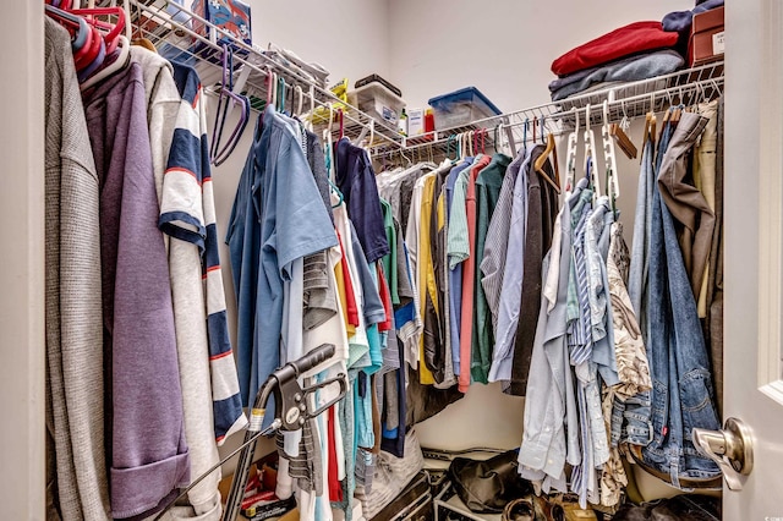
Question: How long is the folded clothing on shelf at pixel [618, 72], in cm? Return JSON.
Answer: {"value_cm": 35.6}

Question: Determine the length of the white plastic hanger at pixel [609, 155]. Measure in cm. Return JSON.
Answer: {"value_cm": 26.7}

Question: What's the end-to-end length of the red folded blanket at pixel [614, 47], in cm? Return JSON.
Answer: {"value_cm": 34.3}

